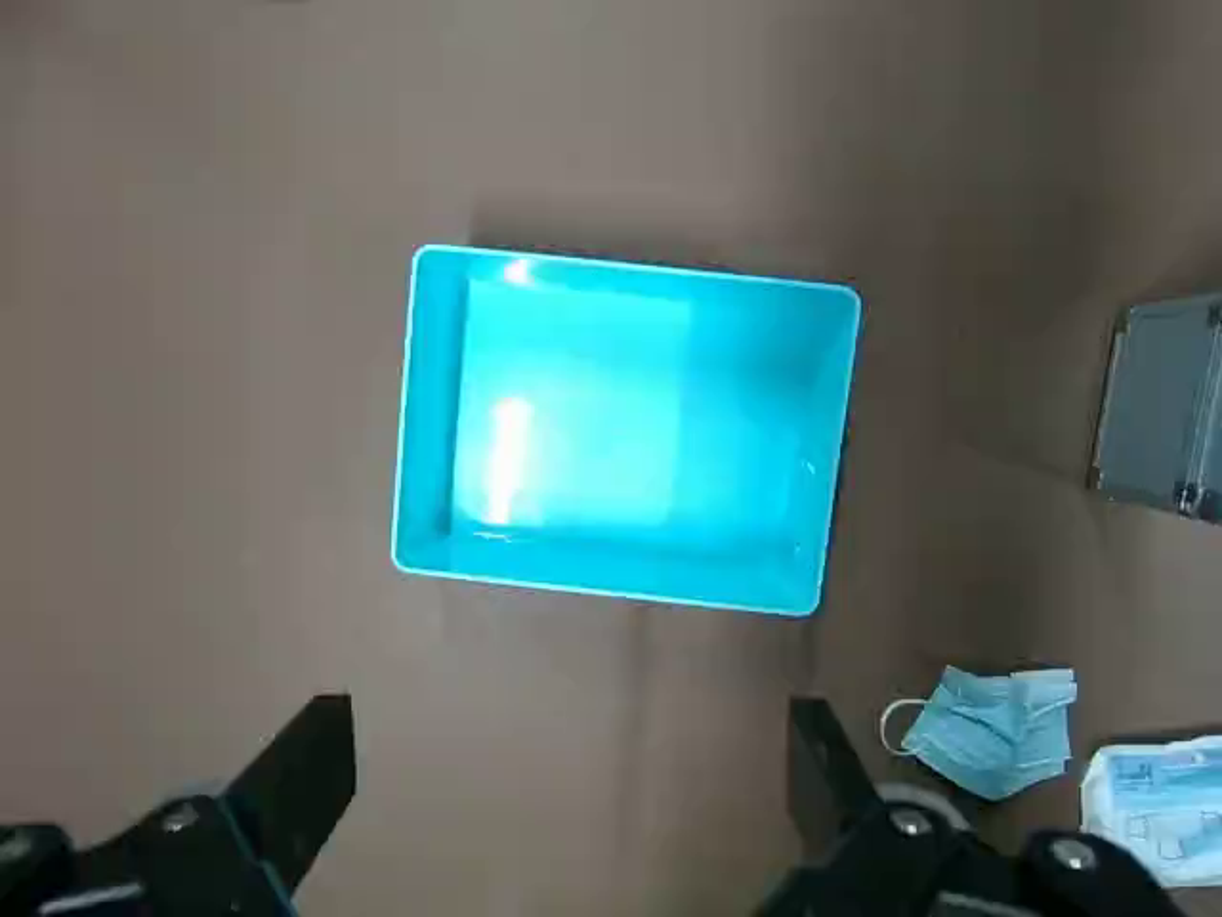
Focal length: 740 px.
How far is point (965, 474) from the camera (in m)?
0.618
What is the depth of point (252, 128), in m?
0.604
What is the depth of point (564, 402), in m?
0.622
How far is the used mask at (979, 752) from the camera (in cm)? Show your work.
Real span ≈ 11.1 cm
Edge pixels: (979, 675), (979, 797)
Span in the image = 797 − 675 = 122 px
Distance from the camera = focal length × real span ÷ span in the image = 740 × 11.1 ÷ 122 = 67.3 cm
